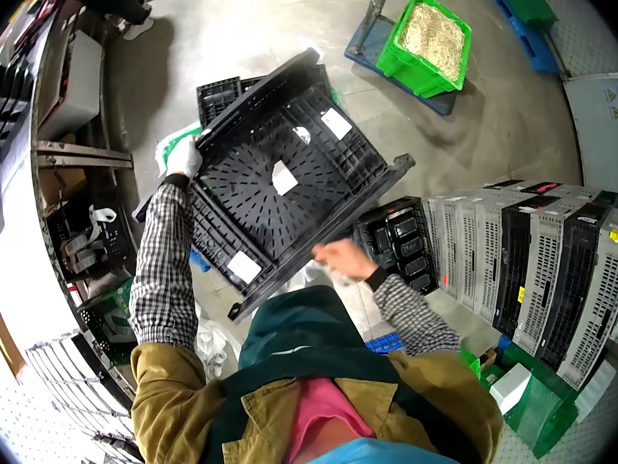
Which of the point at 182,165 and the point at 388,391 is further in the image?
the point at 182,165

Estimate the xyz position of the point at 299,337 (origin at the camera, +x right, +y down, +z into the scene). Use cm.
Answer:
(-2.3, 24.7, 52.1)

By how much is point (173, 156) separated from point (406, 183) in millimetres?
1316

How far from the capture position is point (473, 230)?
0.96 m

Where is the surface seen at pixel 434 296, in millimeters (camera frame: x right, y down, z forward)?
(984, 502, 1645)

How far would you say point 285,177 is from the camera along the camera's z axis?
2.096 feet

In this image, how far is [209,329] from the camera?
132.9 centimetres

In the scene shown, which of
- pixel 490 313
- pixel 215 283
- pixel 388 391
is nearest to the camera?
pixel 388 391

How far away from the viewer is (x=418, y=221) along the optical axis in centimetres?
123.8

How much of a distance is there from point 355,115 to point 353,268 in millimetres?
1047

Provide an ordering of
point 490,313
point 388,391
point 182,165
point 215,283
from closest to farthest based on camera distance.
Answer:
point 388,391
point 182,165
point 490,313
point 215,283

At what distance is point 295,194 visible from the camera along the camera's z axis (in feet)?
2.14

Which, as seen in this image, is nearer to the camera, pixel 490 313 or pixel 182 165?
pixel 182 165

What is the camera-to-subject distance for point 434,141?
1359 mm

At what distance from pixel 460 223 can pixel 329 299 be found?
81.8 centimetres

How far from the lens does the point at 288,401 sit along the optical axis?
199 millimetres

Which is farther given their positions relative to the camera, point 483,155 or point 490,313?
point 483,155

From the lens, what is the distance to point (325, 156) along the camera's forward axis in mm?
631

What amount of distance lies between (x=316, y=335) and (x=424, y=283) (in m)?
1.10

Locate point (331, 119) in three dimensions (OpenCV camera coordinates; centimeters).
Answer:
(6.3, -31.0, 60.9)

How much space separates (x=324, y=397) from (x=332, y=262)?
28.8cm

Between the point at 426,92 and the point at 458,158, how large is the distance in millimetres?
593

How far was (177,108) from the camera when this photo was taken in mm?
1021
